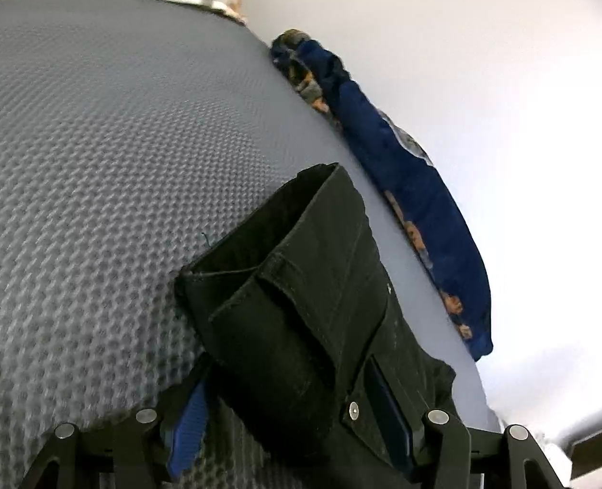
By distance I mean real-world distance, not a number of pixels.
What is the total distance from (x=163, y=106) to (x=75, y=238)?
0.403ft

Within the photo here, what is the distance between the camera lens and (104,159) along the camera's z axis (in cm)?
12.3

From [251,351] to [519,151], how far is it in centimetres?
64.6

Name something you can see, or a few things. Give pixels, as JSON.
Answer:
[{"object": "pants", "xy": [303, 301]}, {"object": "white wall", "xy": [505, 76]}]

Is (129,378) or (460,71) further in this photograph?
(460,71)

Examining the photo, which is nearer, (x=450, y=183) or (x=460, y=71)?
(x=460, y=71)

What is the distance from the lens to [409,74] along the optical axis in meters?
0.467

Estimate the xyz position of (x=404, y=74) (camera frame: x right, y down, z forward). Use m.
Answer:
(0.195, -0.326, 0.469)

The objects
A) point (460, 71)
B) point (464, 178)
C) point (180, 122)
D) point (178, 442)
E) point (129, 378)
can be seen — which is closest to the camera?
point (178, 442)

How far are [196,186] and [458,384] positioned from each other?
524mm

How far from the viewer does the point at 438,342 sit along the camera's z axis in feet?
1.395

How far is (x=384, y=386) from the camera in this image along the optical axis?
0.083 meters

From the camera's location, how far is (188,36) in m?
0.254

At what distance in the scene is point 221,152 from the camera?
8.01 inches

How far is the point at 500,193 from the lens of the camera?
0.518 meters

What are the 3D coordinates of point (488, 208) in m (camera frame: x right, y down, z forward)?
(0.402, -0.090, 0.540)

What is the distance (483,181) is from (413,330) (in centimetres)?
38.1

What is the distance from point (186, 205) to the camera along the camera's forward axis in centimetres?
15.5
